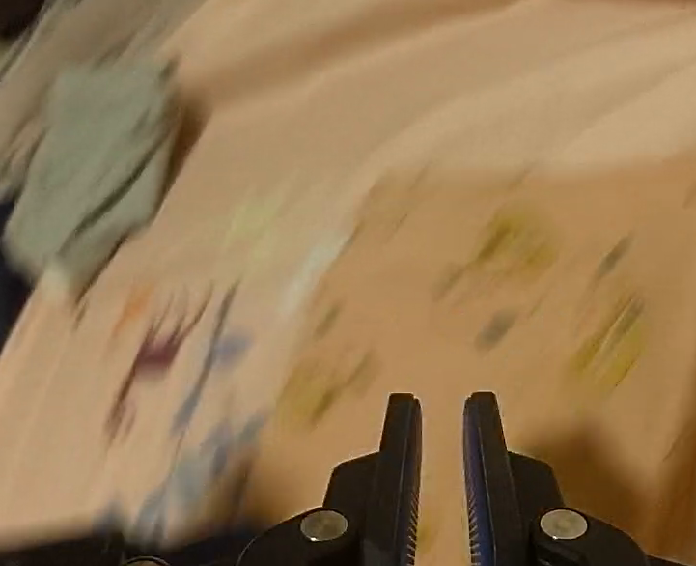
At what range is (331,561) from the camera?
3.13 inches

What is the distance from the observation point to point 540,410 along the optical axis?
6.86 inches

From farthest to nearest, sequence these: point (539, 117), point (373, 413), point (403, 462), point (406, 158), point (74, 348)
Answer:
point (74, 348)
point (406, 158)
point (539, 117)
point (373, 413)
point (403, 462)

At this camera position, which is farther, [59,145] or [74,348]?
[59,145]

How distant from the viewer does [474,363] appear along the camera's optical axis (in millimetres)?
201

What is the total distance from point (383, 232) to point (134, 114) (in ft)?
1.37

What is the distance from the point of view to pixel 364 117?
0.40 metres

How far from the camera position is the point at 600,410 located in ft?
0.53

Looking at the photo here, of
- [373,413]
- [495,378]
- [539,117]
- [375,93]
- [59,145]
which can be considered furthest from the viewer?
[59,145]

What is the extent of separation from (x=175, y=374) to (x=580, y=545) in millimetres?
339

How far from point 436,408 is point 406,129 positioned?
203 millimetres

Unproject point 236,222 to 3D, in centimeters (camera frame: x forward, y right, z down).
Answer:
(43.3, -8.3, -4.4)

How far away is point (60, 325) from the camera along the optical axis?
1.928ft

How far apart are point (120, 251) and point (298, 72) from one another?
0.26 metres

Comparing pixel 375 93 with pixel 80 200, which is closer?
pixel 375 93

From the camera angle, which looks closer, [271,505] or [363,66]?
[271,505]

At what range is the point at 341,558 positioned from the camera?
0.08m

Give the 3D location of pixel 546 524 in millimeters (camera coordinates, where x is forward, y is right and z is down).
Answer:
(79, 28, 36)

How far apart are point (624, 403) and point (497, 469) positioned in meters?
0.08

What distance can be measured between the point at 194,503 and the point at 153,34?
0.85m

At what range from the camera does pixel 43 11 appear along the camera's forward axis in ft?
3.71

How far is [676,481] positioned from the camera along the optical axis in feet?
0.47

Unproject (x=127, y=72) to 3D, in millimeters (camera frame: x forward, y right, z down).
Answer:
(606, -253, -228)
